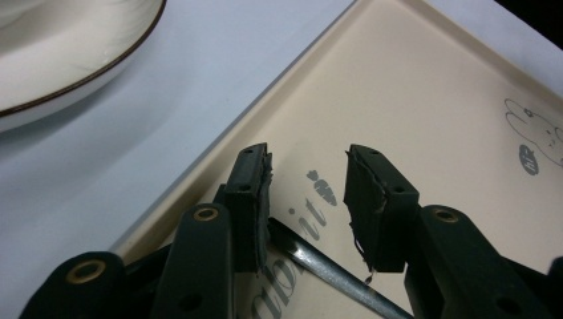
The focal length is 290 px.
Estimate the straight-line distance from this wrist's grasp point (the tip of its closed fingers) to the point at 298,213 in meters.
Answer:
0.021

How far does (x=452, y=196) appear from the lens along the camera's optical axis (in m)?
0.171

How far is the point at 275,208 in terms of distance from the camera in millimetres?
124

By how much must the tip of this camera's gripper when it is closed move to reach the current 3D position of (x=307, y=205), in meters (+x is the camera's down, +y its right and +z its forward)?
(0.013, 0.002, 0.017)

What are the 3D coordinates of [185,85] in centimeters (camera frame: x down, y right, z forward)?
(-3.7, -4.8, 14.3)

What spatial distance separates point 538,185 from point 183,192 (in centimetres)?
24.8

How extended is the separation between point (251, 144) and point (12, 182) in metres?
0.087

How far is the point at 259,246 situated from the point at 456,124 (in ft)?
0.643

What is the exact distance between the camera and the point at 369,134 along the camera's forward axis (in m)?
0.171

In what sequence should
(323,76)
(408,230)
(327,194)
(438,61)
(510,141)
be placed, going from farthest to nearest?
1. (438,61)
2. (510,141)
3. (323,76)
4. (327,194)
5. (408,230)

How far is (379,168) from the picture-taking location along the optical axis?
0.084 meters

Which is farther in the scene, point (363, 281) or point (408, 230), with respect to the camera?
point (363, 281)

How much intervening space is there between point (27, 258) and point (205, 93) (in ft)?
0.310

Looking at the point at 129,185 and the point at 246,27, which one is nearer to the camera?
the point at 129,185

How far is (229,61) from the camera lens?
0.163m

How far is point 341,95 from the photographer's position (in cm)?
18.0

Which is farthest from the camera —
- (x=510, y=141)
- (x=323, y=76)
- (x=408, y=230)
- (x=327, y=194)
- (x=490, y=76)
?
(x=490, y=76)

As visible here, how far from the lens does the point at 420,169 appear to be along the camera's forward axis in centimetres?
17.2

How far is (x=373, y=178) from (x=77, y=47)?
0.132 m

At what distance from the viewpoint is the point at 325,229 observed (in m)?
0.128

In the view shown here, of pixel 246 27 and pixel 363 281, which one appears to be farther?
pixel 246 27

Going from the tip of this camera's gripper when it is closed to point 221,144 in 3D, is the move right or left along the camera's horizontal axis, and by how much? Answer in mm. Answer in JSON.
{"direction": "left", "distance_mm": 35}

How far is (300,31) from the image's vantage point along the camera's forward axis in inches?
8.07

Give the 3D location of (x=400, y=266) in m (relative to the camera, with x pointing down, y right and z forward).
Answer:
(0.029, 0.032, 0.078)

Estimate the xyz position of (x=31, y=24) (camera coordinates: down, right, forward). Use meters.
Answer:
(-0.054, -0.100, 0.114)

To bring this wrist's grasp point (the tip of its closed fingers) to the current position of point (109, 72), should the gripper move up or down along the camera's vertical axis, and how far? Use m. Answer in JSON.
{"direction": "up", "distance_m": 0.037}

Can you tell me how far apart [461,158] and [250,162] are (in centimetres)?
16.8
